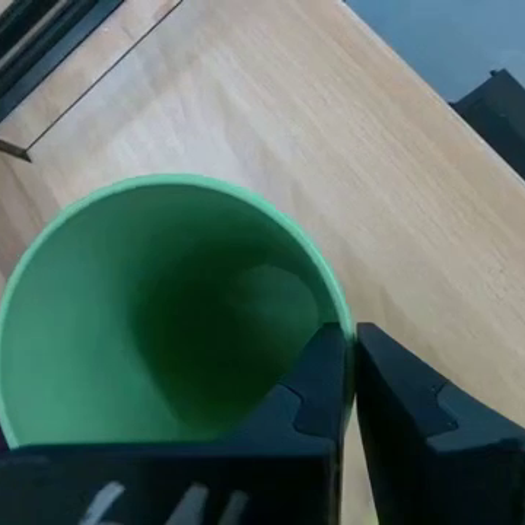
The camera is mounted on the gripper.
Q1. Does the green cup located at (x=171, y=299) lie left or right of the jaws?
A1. left

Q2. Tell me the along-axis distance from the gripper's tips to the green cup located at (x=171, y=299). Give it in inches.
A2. 1.8

